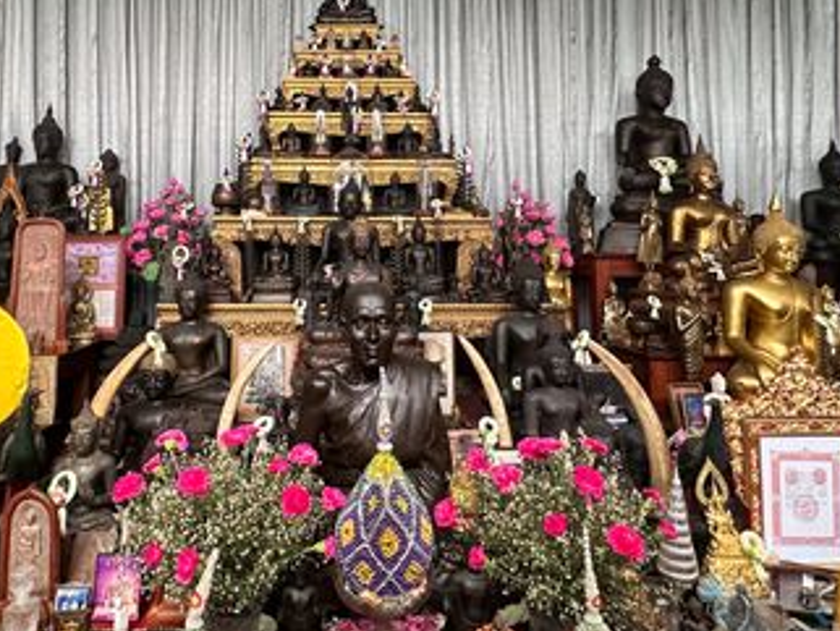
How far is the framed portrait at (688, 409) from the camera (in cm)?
362.5
